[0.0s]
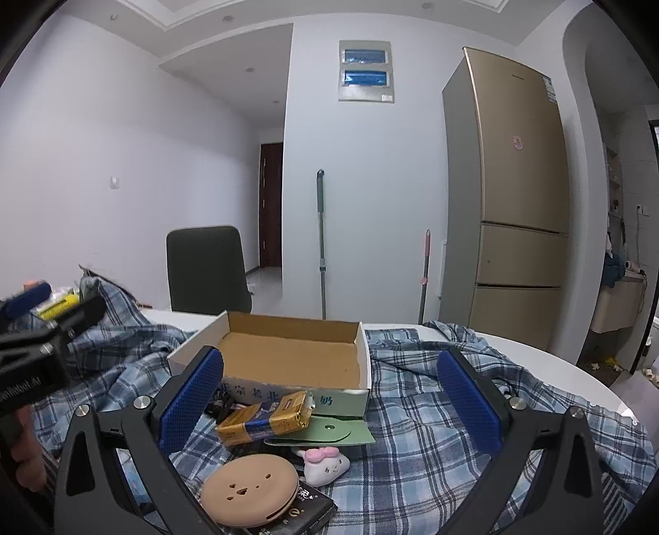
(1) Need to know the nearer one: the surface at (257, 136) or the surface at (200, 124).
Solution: surface at (200, 124)
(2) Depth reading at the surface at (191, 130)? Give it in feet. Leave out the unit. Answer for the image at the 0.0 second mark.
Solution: 6.7
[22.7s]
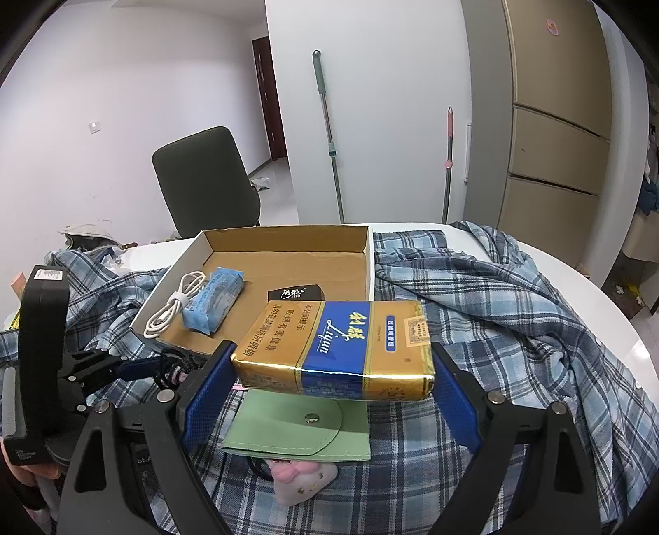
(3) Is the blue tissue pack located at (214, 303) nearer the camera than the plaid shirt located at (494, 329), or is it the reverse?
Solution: plaid shirt
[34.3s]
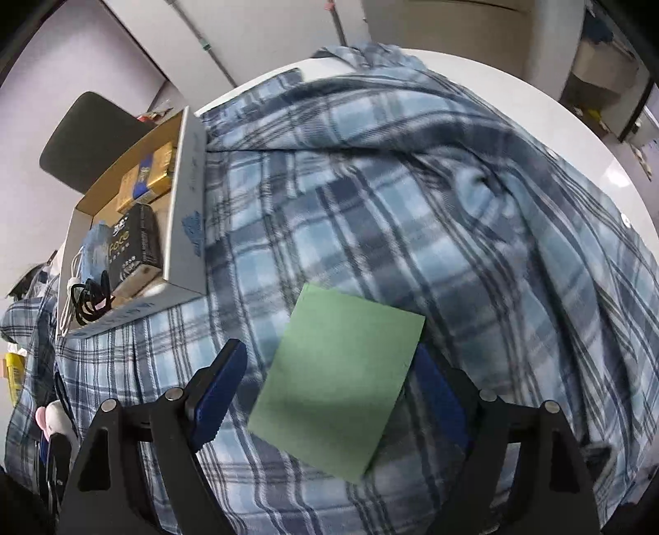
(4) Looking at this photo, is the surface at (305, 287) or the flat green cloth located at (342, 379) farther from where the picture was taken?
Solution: surface at (305, 287)
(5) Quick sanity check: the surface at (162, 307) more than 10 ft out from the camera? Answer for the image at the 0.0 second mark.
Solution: nope
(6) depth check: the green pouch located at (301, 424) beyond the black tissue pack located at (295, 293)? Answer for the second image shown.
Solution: nope
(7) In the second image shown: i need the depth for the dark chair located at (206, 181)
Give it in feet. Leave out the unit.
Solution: 2.9
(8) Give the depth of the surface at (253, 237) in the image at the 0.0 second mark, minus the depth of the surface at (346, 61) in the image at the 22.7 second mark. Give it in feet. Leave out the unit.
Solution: 10.2
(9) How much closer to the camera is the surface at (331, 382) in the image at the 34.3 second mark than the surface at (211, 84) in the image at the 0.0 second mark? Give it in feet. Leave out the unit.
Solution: 6.0
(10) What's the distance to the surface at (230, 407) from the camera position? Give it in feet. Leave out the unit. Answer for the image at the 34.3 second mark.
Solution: 0.4
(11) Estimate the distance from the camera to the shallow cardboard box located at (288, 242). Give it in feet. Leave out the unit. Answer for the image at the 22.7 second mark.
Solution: 1.1
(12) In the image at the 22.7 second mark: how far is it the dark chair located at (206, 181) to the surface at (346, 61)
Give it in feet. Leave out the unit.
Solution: 2.8
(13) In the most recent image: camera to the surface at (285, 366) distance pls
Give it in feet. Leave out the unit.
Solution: 0.4
